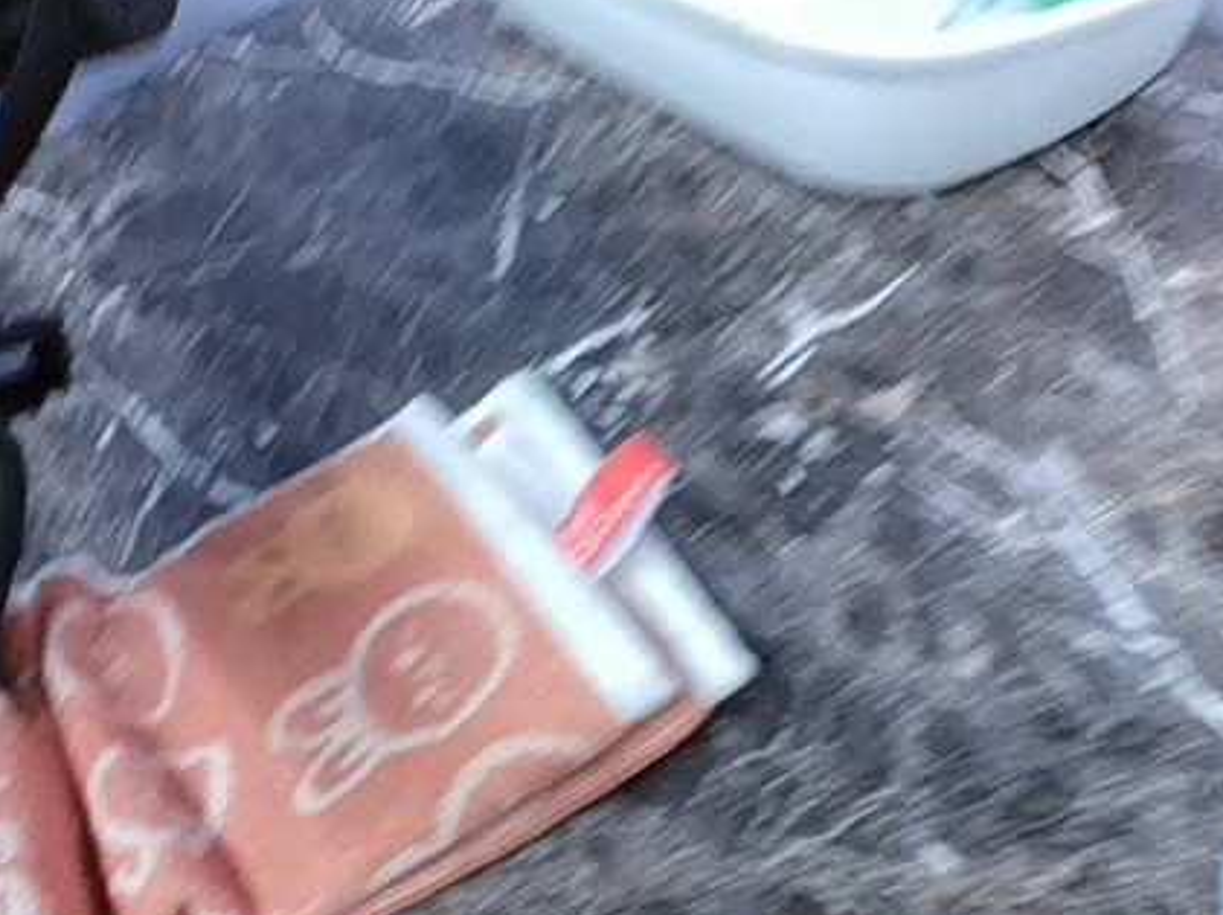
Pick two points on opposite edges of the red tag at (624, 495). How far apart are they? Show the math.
Actual span ≈ 3.5 cm
Edge pixels: (579, 564), (658, 445)
Span in pixels = √((658 - 579)² + (564 - 445)²) = 143 px
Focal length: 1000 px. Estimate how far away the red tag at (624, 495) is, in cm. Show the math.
Depth = focal length · actual span / span in pixels = 1000 · 3.5 / 143 = 24.5 cm
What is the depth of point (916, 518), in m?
0.267
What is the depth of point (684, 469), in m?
0.286
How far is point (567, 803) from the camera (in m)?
0.218
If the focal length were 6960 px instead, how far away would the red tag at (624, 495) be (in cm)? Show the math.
Depth = focal length · actual span / span in pixels = 6960 · 3.5 / 143 = 170.3 cm
